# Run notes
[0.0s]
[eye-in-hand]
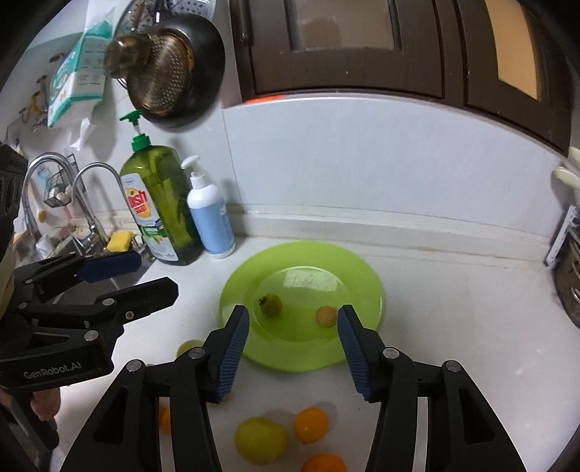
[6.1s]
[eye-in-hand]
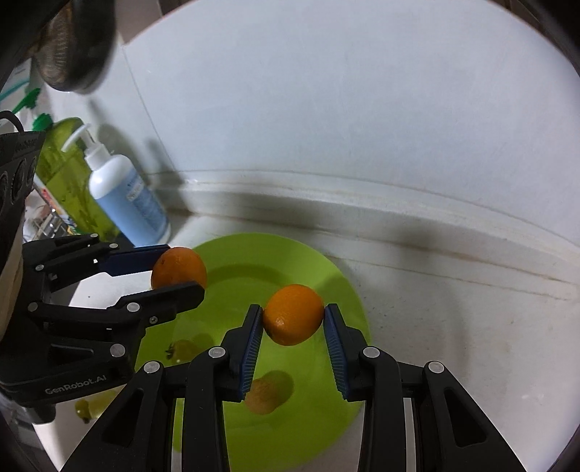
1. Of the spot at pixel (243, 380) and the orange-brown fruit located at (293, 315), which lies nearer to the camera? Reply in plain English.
The spot at pixel (243, 380), it seems.
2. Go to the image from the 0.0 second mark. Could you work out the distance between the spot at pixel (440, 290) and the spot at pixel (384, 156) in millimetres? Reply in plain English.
The distance is about 221 millimetres.
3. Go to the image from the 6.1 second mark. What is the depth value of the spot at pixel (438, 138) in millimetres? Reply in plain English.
The depth is 128 millimetres.
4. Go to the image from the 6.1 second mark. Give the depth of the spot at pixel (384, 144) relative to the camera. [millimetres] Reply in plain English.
The depth is 152 millimetres.
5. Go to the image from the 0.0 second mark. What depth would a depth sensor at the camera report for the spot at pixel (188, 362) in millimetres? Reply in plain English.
Somewhere near 69 millimetres.
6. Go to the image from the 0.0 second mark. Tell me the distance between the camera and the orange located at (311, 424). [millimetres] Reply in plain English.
The camera is 158 millimetres from the orange located at (311, 424).
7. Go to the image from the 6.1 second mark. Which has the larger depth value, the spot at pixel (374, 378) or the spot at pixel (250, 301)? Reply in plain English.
The spot at pixel (250, 301) is the more distant one.
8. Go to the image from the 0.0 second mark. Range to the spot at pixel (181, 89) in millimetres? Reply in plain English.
Somewhere near 249 millimetres.
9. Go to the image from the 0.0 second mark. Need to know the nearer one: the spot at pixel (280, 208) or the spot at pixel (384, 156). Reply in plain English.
It's the spot at pixel (384, 156).
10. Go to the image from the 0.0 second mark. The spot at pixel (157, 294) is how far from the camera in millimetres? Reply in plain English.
112 millimetres from the camera.
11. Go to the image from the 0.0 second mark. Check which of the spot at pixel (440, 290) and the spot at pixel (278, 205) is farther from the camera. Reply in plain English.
The spot at pixel (278, 205) is more distant.
